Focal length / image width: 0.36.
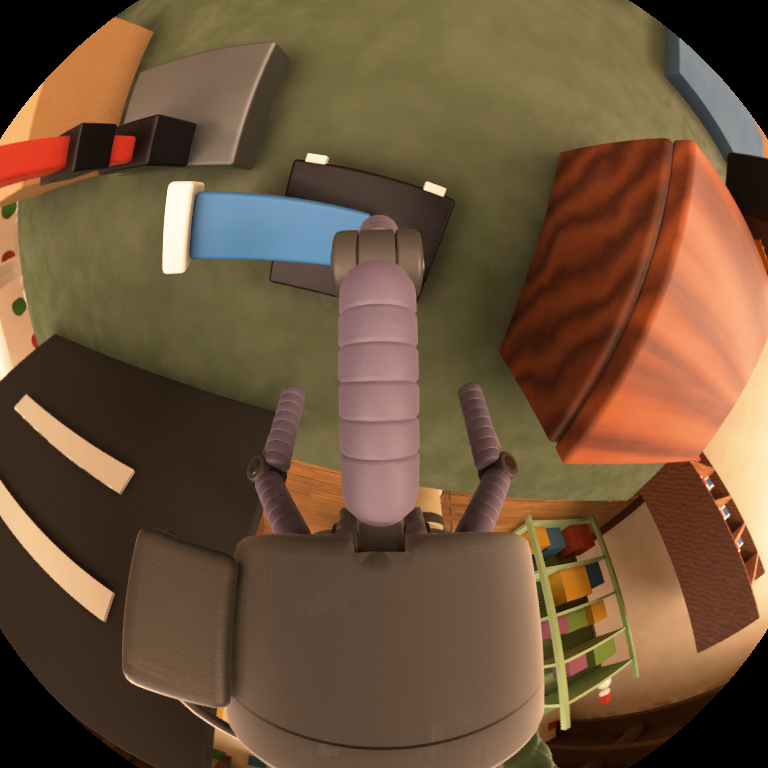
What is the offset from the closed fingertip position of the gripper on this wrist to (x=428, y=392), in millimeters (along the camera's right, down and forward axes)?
(51, 26, 172)

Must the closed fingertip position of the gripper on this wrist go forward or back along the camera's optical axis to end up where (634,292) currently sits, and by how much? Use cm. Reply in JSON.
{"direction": "back", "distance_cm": 3.2}

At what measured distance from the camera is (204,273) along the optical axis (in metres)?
0.224

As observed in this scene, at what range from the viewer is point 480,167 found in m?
0.168

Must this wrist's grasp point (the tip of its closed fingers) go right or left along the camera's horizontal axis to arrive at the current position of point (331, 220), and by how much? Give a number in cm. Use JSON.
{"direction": "left", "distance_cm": 3.0}

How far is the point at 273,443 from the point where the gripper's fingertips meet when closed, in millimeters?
69

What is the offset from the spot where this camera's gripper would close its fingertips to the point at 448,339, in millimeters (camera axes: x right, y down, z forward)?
(66, -28, 133)

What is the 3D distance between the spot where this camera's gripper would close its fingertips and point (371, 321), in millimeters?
91

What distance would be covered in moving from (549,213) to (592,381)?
0.504 feet

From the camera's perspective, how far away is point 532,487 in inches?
16.62

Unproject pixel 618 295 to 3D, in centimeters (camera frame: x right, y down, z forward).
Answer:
(13.4, -5.0, 11.0)

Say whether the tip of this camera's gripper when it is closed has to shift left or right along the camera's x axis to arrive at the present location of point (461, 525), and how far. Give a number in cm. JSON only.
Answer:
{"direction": "right", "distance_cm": 3.0}

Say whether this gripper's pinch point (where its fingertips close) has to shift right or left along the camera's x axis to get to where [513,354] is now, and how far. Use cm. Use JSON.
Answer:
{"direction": "right", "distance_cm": 12.2}

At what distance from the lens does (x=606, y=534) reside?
2.491 m

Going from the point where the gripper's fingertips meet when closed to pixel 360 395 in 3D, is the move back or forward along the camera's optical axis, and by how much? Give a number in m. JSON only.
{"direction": "back", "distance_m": 0.091}

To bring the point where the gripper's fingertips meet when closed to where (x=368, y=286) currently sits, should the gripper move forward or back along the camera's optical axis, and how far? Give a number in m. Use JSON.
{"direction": "back", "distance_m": 0.091}

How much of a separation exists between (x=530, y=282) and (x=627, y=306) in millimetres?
117

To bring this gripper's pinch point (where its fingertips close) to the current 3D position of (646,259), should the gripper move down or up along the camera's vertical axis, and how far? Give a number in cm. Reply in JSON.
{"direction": "up", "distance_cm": 5.1}

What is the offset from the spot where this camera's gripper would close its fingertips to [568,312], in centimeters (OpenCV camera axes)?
(13.1, -3.4, 2.7)

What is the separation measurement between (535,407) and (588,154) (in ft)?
0.683
